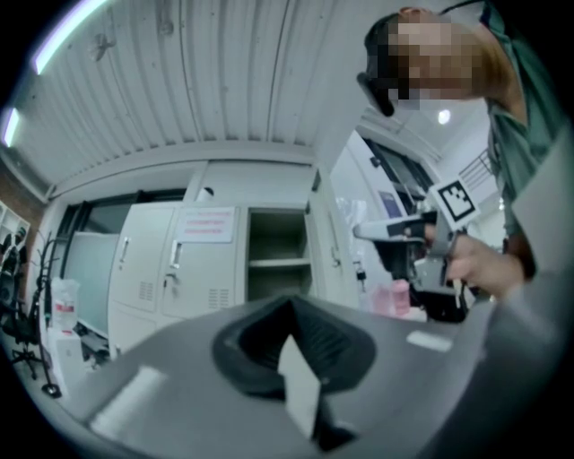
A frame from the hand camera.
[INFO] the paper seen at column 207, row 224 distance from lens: 18.0 in.
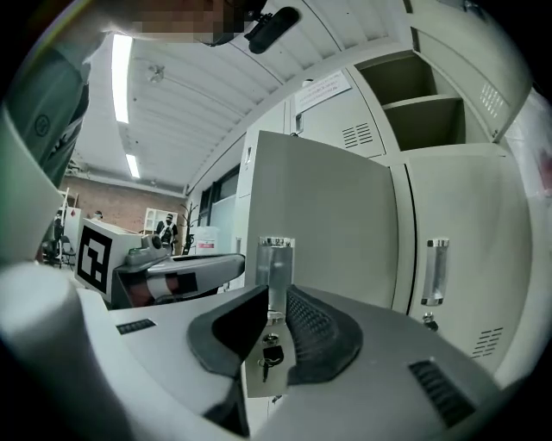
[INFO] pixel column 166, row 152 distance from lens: 81.1 in.
